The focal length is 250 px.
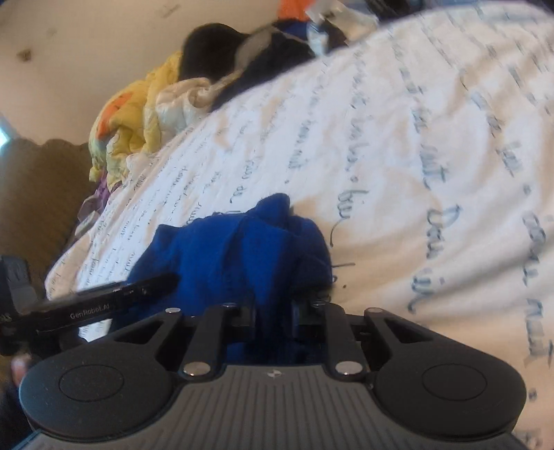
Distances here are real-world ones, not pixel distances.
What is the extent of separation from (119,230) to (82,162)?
4.804 ft

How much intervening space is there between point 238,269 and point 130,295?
0.295 ft

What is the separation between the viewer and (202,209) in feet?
0.98

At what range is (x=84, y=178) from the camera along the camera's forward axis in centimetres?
137.6

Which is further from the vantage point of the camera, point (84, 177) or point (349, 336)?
point (84, 177)

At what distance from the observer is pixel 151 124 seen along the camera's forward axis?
718 millimetres

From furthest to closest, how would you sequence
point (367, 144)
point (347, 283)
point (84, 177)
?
1. point (84, 177)
2. point (367, 144)
3. point (347, 283)

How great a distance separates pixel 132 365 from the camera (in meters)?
0.05

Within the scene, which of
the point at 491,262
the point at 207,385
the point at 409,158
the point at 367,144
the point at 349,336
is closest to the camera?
the point at 207,385

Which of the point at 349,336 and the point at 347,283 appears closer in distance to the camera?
the point at 349,336

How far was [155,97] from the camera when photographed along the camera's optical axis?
70.9 centimetres

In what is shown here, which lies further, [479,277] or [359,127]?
[359,127]

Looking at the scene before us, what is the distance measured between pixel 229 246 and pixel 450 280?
0.418 feet

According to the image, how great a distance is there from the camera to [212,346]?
0.07 meters

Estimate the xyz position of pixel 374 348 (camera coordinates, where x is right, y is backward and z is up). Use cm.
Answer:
(3.2, -7.1, -3.7)

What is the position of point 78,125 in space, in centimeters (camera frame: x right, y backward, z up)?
(-169.2, -163.6, 91.0)

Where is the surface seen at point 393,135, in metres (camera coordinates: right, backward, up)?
(0.099, -0.188, 0.078)

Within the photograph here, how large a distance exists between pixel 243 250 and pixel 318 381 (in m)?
0.11

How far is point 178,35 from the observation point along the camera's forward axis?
4.833ft

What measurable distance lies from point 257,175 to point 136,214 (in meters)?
0.32

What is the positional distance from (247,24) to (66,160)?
5.412 feet

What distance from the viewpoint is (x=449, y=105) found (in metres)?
0.17

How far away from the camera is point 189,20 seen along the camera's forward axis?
140.9cm
